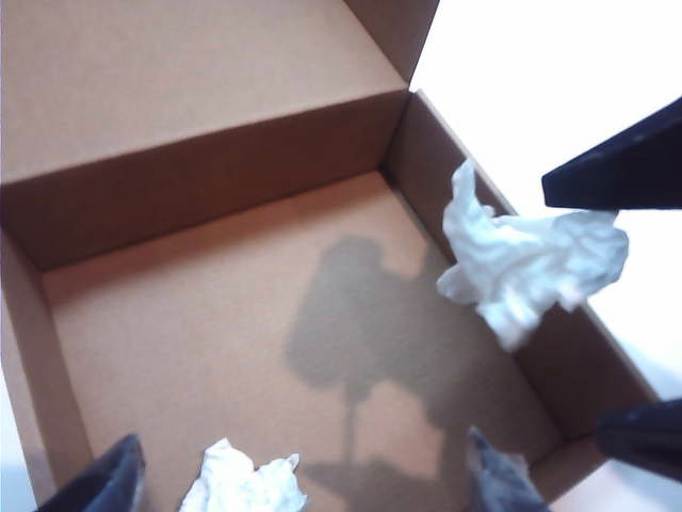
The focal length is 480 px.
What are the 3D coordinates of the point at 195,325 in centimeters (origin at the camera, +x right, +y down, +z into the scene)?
(-7.3, 3.2, 22.8)

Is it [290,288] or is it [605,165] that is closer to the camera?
[605,165]

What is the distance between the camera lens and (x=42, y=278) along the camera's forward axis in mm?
223

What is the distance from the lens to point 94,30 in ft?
0.740

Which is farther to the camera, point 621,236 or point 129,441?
point 621,236

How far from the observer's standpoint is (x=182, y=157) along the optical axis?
21.2 cm

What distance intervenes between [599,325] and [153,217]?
0.672 feet

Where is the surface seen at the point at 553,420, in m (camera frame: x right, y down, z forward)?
(0.101, 0.081, 0.240)

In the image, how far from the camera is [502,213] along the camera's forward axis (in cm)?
22.6

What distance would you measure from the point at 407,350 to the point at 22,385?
160 mm

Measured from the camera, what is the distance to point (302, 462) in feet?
0.683

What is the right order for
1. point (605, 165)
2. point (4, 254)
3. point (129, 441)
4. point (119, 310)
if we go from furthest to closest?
point (119, 310)
point (4, 254)
point (605, 165)
point (129, 441)

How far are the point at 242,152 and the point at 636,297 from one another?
0.244m

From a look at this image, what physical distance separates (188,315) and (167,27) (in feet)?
0.459

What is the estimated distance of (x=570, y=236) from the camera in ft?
0.454

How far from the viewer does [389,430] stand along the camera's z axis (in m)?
0.222

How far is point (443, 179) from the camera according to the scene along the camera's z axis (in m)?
0.254

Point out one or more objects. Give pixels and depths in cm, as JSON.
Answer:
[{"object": "paper box", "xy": [213, 321], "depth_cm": 23.1}]
